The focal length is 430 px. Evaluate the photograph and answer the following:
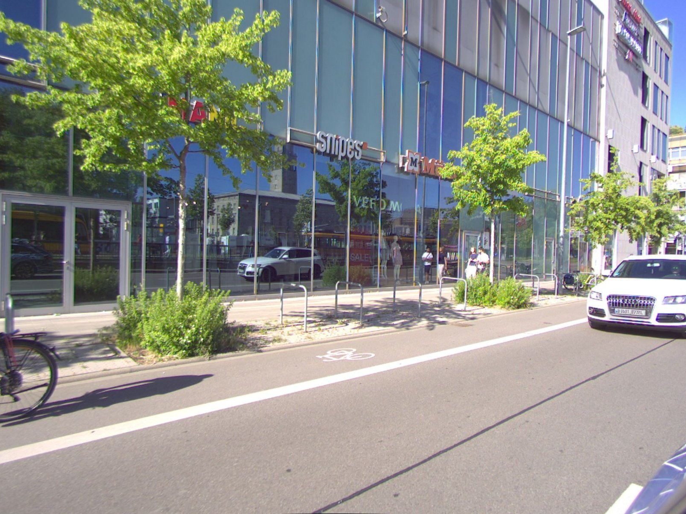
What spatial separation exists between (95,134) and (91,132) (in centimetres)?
5

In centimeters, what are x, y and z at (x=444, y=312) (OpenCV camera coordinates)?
(264, 138, 1116)

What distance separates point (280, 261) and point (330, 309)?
10.4m

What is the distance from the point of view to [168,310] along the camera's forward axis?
6.21 metres

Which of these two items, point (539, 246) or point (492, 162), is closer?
point (492, 162)

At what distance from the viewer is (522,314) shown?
11395 mm

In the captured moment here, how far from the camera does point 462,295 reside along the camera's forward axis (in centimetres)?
1368

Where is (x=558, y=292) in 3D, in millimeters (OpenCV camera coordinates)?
(8575, 1349, 17108)

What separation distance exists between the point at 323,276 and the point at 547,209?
1379 centimetres

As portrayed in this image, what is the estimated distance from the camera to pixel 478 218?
19419 millimetres

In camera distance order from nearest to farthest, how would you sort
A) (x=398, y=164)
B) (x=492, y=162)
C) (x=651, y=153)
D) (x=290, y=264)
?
(x=492, y=162) < (x=398, y=164) < (x=290, y=264) < (x=651, y=153)

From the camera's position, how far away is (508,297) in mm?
12701

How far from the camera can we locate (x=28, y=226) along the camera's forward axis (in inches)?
333

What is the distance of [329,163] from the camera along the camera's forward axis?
59.9 feet

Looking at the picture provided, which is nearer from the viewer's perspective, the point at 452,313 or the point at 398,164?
the point at 452,313

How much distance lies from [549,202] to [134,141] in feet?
75.9

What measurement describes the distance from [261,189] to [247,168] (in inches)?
97.0

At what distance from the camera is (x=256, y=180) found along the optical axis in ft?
38.8

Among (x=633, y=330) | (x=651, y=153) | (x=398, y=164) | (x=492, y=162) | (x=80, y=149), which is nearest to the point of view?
(x=80, y=149)

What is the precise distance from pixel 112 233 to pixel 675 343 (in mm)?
11413

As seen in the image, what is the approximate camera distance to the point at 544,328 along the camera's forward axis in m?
9.11

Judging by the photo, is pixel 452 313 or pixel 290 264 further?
pixel 290 264

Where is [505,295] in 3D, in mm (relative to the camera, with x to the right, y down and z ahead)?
(4841, 1108, 12780)
